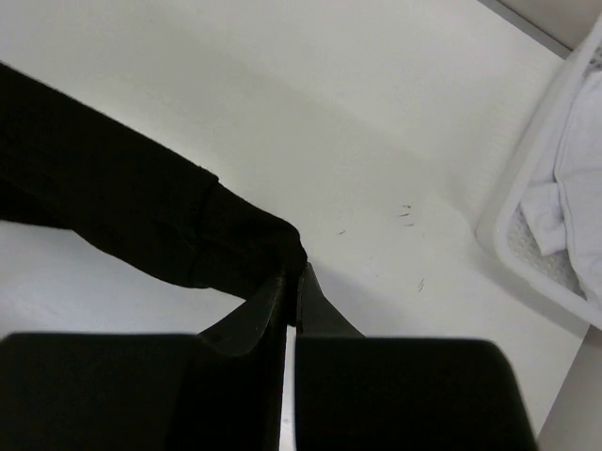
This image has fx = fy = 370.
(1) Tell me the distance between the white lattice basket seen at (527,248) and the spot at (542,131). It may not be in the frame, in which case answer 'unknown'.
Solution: 6.3 inches
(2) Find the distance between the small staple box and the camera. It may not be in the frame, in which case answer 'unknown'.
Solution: unknown
